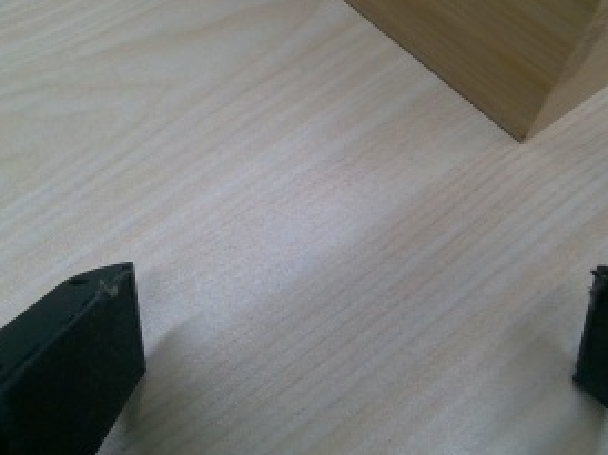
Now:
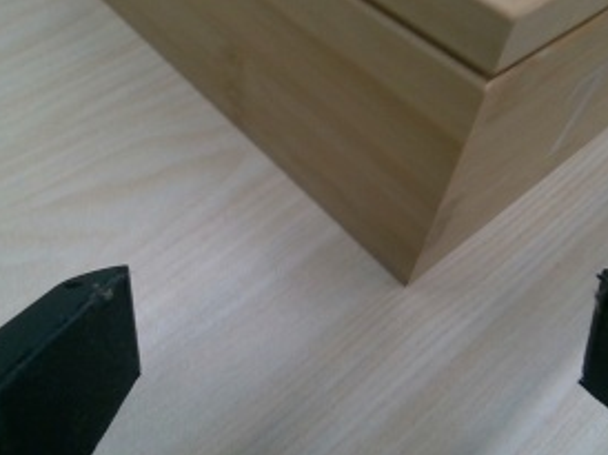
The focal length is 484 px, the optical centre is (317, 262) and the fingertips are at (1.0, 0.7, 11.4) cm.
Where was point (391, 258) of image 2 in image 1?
[504, 114]
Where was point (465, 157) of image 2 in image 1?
out of view
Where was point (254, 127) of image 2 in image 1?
out of view
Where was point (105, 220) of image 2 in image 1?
[162, 69]
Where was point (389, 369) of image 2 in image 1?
[506, 232]
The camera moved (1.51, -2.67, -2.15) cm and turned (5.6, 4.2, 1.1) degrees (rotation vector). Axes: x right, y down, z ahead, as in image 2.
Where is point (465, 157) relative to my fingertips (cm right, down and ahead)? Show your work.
Same point in image 1: out of view, so can't triangulate
Estimated depth ≈ 10.7 cm
Right of the camera = (x - centre x) × depth / focal length = (465 - 317) × 10.7 / 484 = 3.3 cm
Down from the camera = (y - centre y) × depth / focal length = (157 - 262) × 10.7 / 484 = -2.3 cm
Offset = (right, down, depth) - fingertips = (3.3, -2.3, 10.7) - (1.0, 0.7, 11.4) = (2.3, -3.0, -0.7) cm
If I closed now, would that point be between the fingertips? no
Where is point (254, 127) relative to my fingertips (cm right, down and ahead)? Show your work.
Same point in image 1: out of view, so can't triangulate
Estimated depth ≈ 17.3 cm
Right of the camera = (x - centre x) × depth / focal length = (254 - 317) × 17.3 / 484 = -2.3 cm
Down from the camera = (y - centre y) × depth / focal length = (127 - 262) × 17.3 / 484 = -4.8 cm
Offset = (right, down, depth) - fingertips = (-2.3, -4.8, 17.3) - (1.0, 0.7, 11.4) = (-3.3, -5.5, 5.9) cm
If I closed now, would that point be between the fingertips? no
